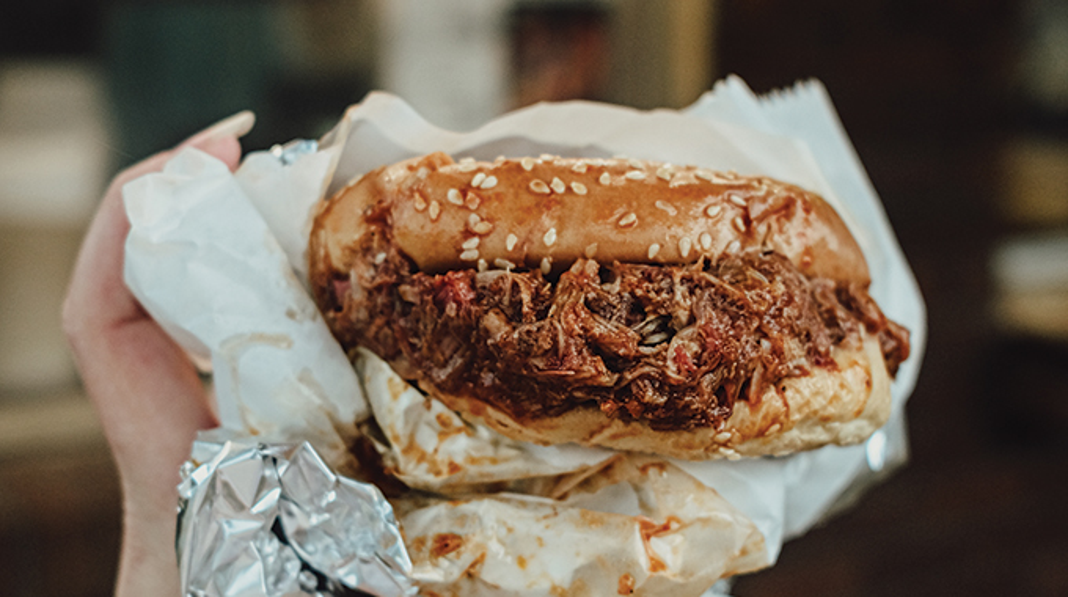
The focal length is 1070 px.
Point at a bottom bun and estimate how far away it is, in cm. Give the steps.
Pixel: (745, 428)
Edge pixels: (431, 393), (889, 402)
Span in pixels = sqrt((889 - 431)**2 + (402 - 393)**2) = 458 px
Actual span ~ 9.2 cm
Depth = focal length * actual span / span in pixels = 1070 * 9.2 / 458 = 21.5 cm
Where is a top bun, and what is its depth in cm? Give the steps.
Pixel: (591, 214)
Edge pixels: (332, 205), (845, 228)
Span in pixels = sqrt((845 - 332)**2 + (228 - 205)**2) = 514 px
Actual span ~ 10.4 cm
Depth = focal length * actual span / span in pixels = 1070 * 10.4 / 514 = 21.6 cm
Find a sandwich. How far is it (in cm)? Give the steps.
Pixel: (610, 303)
Edge pixels: (308, 252), (907, 355)
Span in pixels = sqrt((907 - 308)**2 + (355 - 252)**2) = 608 px
Actual span ~ 12.1 cm
Depth = focal length * actual span / span in pixels = 1070 * 12.1 / 608 = 21.3 cm
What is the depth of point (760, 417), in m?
0.208
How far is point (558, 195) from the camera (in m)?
0.213
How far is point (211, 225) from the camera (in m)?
0.227
